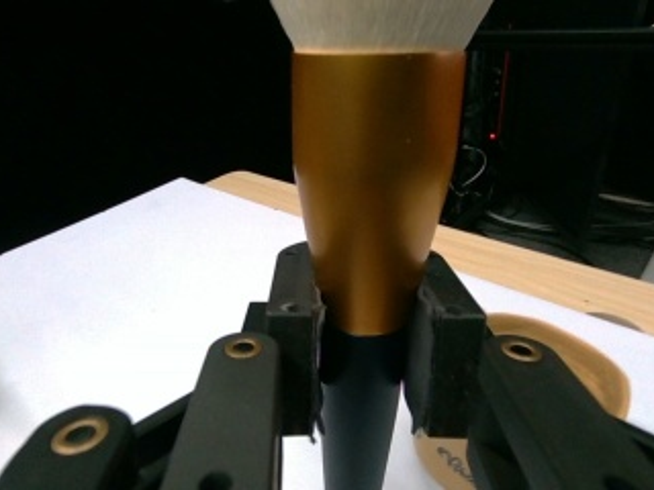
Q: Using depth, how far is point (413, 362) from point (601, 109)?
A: 140.6 centimeters
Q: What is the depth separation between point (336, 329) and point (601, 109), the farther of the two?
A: 113.7 centimeters
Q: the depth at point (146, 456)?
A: 6.1 centimeters
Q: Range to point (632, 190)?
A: 161.7 centimeters
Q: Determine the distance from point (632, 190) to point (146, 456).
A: 192.9 centimeters
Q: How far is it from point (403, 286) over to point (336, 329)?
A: 1.5 centimeters
